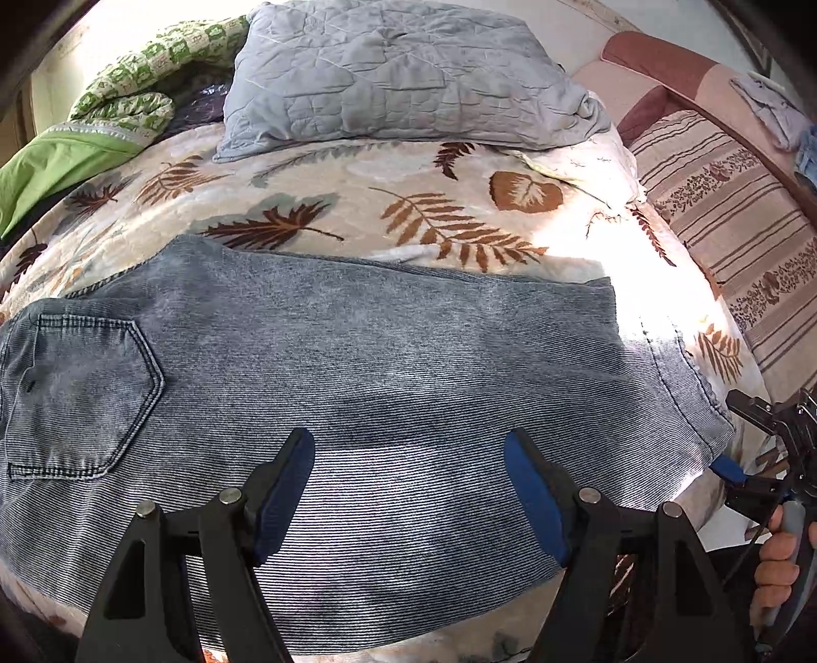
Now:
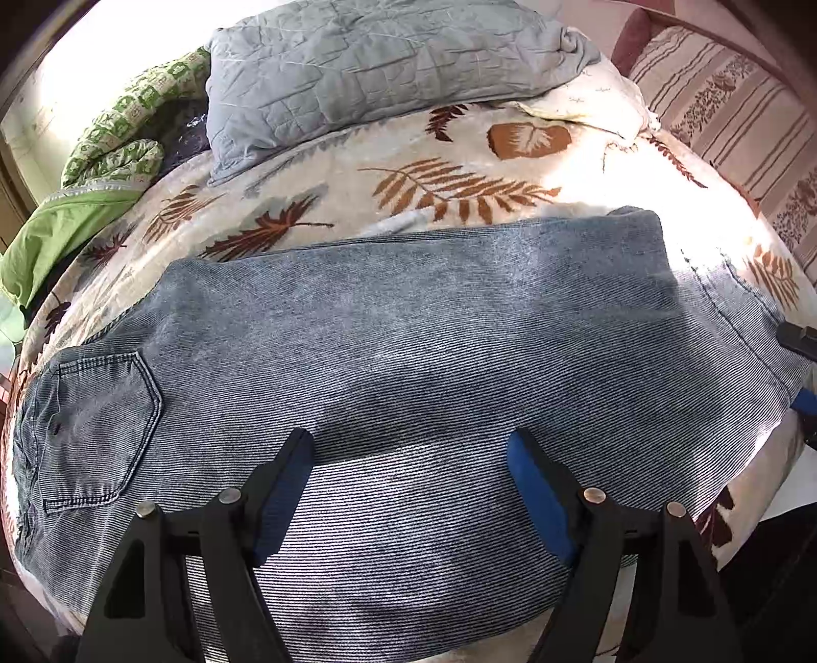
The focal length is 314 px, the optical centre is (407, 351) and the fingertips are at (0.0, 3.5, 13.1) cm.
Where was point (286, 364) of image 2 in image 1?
[301, 366]
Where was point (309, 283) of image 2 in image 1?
[326, 293]
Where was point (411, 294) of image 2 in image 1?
[420, 324]
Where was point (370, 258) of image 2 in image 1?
[386, 283]
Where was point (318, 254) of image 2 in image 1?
[339, 268]
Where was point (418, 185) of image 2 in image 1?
[424, 218]
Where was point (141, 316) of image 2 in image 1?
[139, 283]
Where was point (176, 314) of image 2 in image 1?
[183, 291]
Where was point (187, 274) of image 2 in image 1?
[195, 252]
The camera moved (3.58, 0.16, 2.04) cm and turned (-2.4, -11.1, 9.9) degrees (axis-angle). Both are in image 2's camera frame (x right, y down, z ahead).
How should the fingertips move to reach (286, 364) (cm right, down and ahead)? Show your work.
Same point in image 1: (301, 366)
Lens distortion: small
With the camera's turn undone = (301, 366) rotated by (2.4, 11.1, -9.9) degrees = (368, 365)
Shift in x = 368 - 286 = 82 px
Pixels from centre = 368 - 407 = -39 px
Depth = (focal length * move right - pixels from centre * move ahead) / shift = (314 * 3.58 - (-39) * 2.04) / 82 = (1124.12 - (-79.56)) / 82 = 1203.68 / 82 = 14.7 cm
Right of the camera ≈ -5.9 cm
Down from the camera ≈ 0.7 cm
Offset = (right, down, depth) - fingertips = (-5.9, 0.7, 14.7) - (0.0, 3.5, 13.1) = (-5.9, -2.8, 1.6) cm
Between the fingers? no
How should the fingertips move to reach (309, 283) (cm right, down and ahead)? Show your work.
Same point in image 1: (326, 293)
Lens distortion: small
With the camera's turn undone = (326, 293) rotated by (2.4, 11.1, -9.9) degrees = (378, 291)
Shift in x = 378 - 309 = 69 px
Pixels from centre = 378 - 407 = -29 px
Depth = (focal length * move right - pixels from centre * move ahead) / shift = (314 * 3.58 - (-29) * 2.04) / 69 = (1124.12 - (-59.16)) / 69 = 1183.28 / 69 = 17.1 cm
Right of the camera ≈ -5.6 cm
Down from the camera ≈ -3.9 cm
Offset = (right, down, depth) - fingertips = (-5.6, -3.9, 17.1) - (0.0, 3.5, 13.1) = (-5.6, -7.4, 4.0) cm
Between the fingers? no
